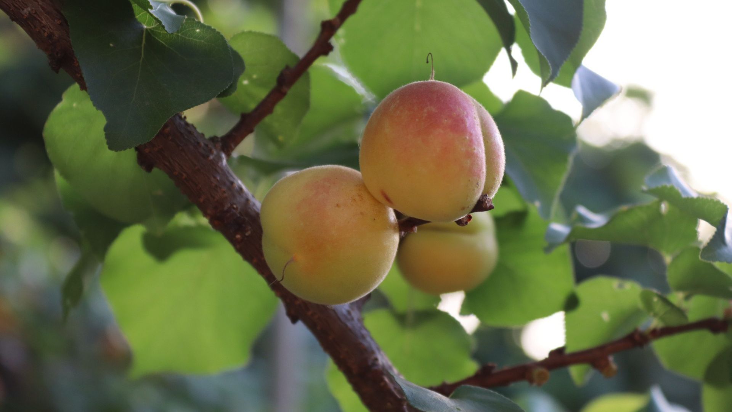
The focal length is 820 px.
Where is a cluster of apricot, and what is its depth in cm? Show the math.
Position in the image: (404, 179)
Opposite edges: (279, 278), (498, 132)
Size in the image = sqrt((498 - 279)^2 + (278 - 132)^2) = 263 px
Physical size ≈ 7.6 cm
Depth = focal length * physical size / size in the image = 820 * 7.6 / 263 = 23.7 cm
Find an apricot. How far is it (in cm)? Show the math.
Position in the image: (430, 152)
Opposite edges: (366, 127), (500, 178)
Size in the image = sqrt((500 - 366)^2 + (178 - 127)^2) = 143 px
Physical size ≈ 3.9 cm
Depth = focal length * physical size / size in the image = 820 * 3.9 / 143 = 22.4 cm
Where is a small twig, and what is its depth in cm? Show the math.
Position in the image: (462, 221)
Opposite edges: (399, 229), (493, 204)
Size in the image = sqrt((493 - 399)^2 + (229 - 204)^2) = 97 px
Physical size ≈ 2.9 cm
Depth = focal length * physical size / size in the image = 820 * 2.9 / 97 = 24.5 cm
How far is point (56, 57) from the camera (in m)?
0.255
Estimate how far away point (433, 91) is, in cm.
23.5
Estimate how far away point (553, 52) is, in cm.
24.5
